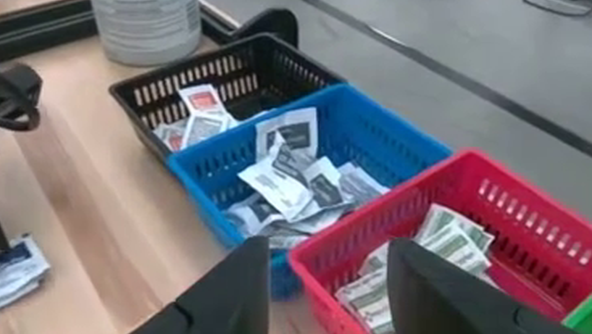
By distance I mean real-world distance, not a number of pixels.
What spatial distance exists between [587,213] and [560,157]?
0.861 feet

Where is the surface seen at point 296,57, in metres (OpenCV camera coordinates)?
(0.000, -0.094, 0.451)

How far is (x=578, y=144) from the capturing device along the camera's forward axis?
1.842 metres

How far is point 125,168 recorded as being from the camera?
16.24 inches

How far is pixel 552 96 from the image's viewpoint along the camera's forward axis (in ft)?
6.799

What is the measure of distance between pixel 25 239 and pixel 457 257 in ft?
0.930

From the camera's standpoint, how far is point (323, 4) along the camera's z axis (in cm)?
270.3

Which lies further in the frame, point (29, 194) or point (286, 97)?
point (286, 97)

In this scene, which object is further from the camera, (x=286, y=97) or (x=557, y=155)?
(x=557, y=155)

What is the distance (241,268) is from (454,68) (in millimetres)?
2285

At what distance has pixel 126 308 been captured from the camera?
0.315 metres

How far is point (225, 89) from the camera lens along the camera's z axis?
18.40 inches

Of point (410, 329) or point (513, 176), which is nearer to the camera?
point (410, 329)

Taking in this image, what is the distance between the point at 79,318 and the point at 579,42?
261.8cm

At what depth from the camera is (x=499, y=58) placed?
229.1cm

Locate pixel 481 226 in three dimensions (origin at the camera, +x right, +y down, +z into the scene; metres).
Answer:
(0.122, 0.039, 0.349)

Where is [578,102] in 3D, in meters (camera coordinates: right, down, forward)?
(1.085, -0.249, 2.044)

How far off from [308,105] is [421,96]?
5.791 feet

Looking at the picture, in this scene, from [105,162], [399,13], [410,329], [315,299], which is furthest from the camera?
[399,13]

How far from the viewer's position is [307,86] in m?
0.451

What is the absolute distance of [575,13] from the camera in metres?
2.645

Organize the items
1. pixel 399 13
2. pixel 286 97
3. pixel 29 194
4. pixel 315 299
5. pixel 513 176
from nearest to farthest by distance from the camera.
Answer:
1. pixel 315 299
2. pixel 513 176
3. pixel 29 194
4. pixel 286 97
5. pixel 399 13

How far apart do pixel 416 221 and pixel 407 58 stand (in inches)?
80.98
